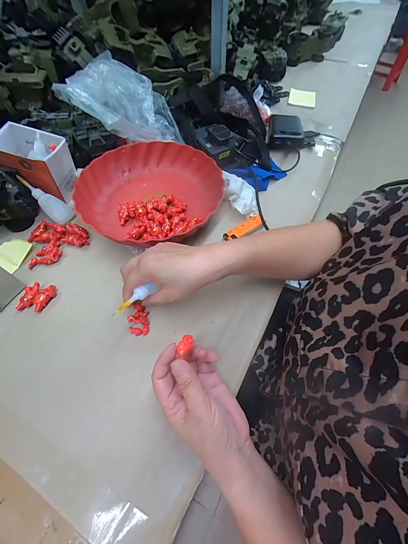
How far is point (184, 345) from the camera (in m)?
0.234
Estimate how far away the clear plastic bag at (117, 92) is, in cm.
44.0
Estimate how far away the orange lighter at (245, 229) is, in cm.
39.5
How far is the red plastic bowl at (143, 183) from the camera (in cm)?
41.5
